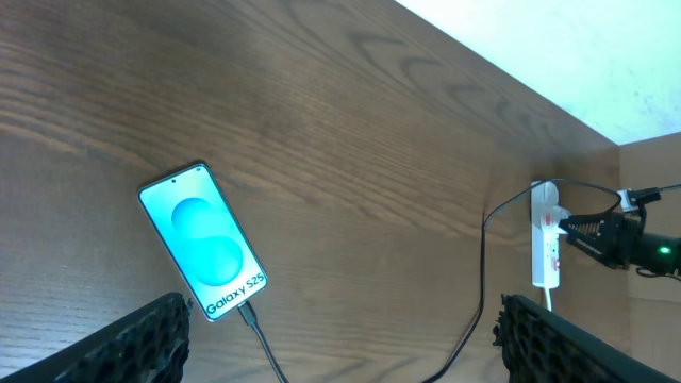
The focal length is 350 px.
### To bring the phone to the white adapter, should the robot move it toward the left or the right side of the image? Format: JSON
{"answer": "right"}

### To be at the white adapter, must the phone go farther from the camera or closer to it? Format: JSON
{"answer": "farther"}

